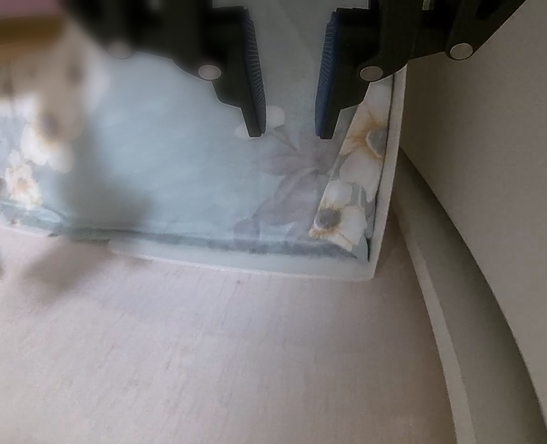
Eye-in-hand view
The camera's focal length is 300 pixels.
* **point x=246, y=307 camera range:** 0.22m.
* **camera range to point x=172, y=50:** 0.07m.
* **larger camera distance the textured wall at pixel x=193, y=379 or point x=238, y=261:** Point x=238, y=261.
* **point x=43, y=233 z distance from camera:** 0.30m.
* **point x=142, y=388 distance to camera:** 0.16m.
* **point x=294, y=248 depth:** 0.25m.
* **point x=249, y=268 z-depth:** 0.25m.
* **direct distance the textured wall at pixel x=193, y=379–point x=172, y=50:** 0.18m.
